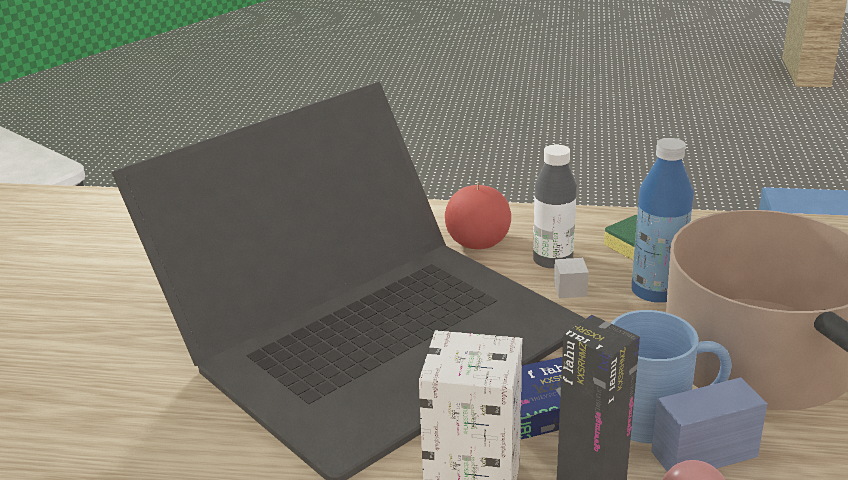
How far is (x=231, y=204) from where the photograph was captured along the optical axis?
3.557 feet

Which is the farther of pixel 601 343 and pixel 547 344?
pixel 547 344

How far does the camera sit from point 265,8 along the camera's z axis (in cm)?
454.1

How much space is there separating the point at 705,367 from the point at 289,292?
45.1 cm

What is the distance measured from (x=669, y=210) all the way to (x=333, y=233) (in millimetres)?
378

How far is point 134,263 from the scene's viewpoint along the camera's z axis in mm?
1243

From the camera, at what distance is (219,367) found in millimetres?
1029

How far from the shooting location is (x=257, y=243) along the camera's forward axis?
109.4cm

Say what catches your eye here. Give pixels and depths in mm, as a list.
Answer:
- block (709, 425): 862 mm

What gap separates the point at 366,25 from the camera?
427.2 cm

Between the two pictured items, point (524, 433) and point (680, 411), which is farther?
point (524, 433)

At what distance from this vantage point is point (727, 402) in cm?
87.5

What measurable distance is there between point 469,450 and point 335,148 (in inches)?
18.45

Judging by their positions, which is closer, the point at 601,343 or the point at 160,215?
the point at 601,343

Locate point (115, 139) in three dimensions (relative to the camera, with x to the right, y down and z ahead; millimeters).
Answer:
(-1021, -332, 3288)

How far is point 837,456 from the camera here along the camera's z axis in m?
0.903

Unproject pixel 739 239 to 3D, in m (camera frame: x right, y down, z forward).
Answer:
(0.345, -0.001, 1.088)

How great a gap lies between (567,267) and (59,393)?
22.28 inches
